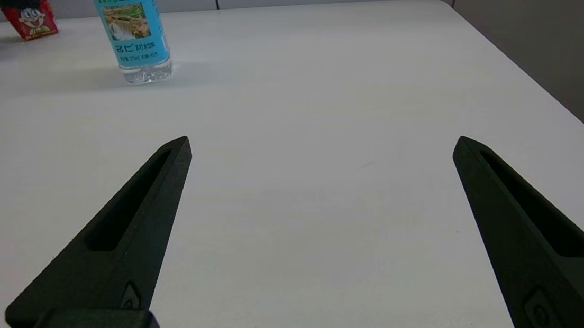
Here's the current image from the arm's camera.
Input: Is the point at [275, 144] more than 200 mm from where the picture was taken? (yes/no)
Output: yes
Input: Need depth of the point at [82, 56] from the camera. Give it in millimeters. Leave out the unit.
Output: 454
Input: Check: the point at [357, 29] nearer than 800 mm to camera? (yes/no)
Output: yes
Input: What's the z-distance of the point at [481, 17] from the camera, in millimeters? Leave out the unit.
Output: 566
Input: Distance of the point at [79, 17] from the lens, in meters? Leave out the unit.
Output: 0.565
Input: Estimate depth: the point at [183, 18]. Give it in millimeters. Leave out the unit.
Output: 538
